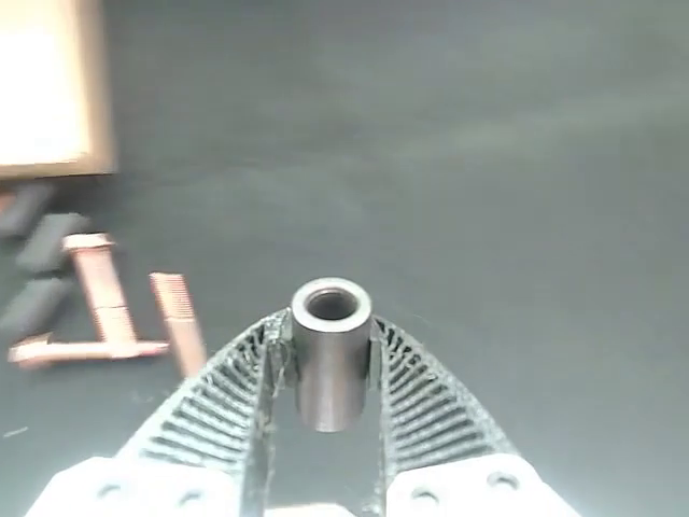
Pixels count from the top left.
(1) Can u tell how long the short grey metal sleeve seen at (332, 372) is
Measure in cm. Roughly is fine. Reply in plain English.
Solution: At full length, the short grey metal sleeve seen at (332, 372) measures close to 4 centimetres.
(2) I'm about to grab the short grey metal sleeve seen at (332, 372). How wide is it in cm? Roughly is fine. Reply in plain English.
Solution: In reality, the short grey metal sleeve seen at (332, 372) is 2 centimetres wide.
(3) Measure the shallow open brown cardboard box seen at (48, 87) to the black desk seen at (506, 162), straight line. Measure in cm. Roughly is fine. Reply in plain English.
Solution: As the crow flies, the shallow open brown cardboard box seen at (48, 87) to the black desk seen at (506, 162) is 29 centimetres.
